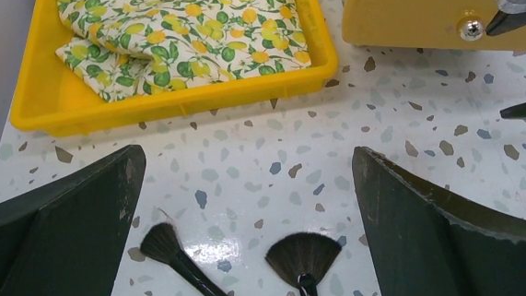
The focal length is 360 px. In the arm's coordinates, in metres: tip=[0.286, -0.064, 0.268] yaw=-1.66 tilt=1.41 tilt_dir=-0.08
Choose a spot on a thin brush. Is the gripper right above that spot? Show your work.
Thin brush: at (301, 258)
Where the gripper would land: (275, 253)
Error right in the image ≈ 0.026 m
Error up in the image ≈ -0.005 m
Image right, in the arm's axes = (cos(yaw), sin(yaw)) = (cos(-1.66), sin(-1.66)) = (-0.089, -0.996)
Image up, in the arm's axes = (-sin(yaw), cos(yaw)) = (0.996, -0.089)
Move = error right × image right + error up × image up = 0.026 × (-0.089, -0.996) + (-0.005) × (0.996, -0.089) = (-0.007, -0.025) m
New position = tip + move = (0.286, -0.064) + (-0.007, -0.025) = (0.279, -0.089) m
Length of the move = √((-0.007)² + (-0.025)²) = 0.026 m
Lined up (within 0.02 m)? 0.026 ≥ 0.02, so no
